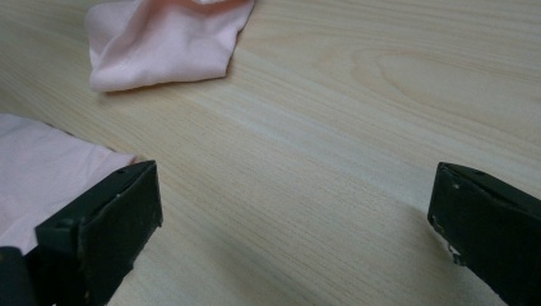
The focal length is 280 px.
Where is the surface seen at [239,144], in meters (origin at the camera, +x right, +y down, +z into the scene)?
(-0.015, -0.004, 0.136)

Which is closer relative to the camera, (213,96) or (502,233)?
(502,233)

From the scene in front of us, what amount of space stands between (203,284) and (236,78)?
10.9 centimetres

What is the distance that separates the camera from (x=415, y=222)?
103 mm

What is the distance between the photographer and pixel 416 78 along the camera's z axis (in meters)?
0.136

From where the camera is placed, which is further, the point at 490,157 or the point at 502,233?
the point at 490,157

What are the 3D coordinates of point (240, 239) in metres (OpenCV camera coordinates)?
(-0.012, 0.034, 0.112)

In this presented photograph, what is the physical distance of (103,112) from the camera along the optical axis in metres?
0.167

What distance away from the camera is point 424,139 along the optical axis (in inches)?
4.69

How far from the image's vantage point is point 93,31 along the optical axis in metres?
0.175

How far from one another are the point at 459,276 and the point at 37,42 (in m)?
0.320

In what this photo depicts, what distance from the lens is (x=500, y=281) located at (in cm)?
6.3

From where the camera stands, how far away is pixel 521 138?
11.1 cm

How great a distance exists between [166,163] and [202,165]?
0.77 inches

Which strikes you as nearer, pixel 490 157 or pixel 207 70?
pixel 490 157

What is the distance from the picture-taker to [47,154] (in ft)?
0.489

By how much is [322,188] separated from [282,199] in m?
0.017
